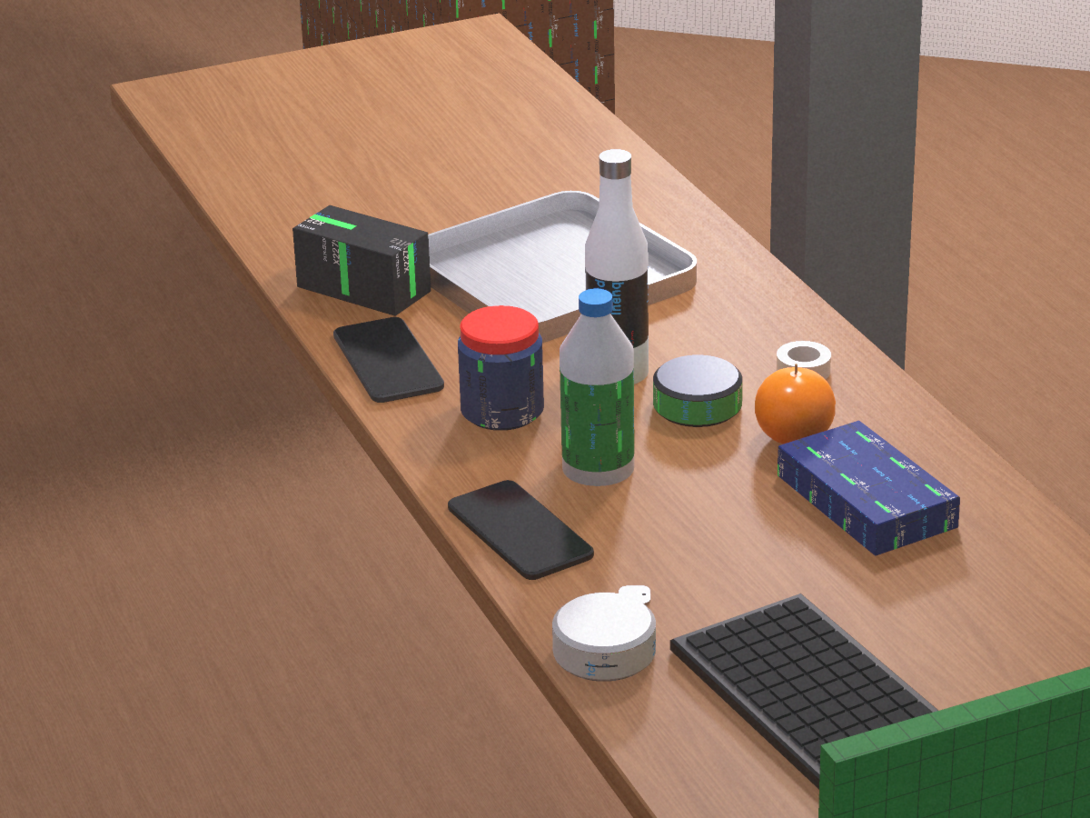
What's the depth to the can located at (604, 636)? A rough figure will do.
2.2 meters
Which is nearest the camera out of the surface at (913, 365) and the bottle located at (597, 395)?
The bottle located at (597, 395)
Find the distance between the surface at (213, 442) and the bottle located at (597, 395). A rough figure will do.
1.8 meters
what is distance of the phone located at (388, 359) to the camera
A rough figure will do.
2.7 meters
Seen from the camera, which is farther off, the surface at (719, 154) or the surface at (831, 416)?
The surface at (719, 154)
Tell me how far into the scene the surface at (846, 634) sits, measured from the camera. A rough figure will do.
2.2 meters
Please tell me the depth of the surface at (875, 553) as seen from the camera. A rough figure will do.
2.3 meters
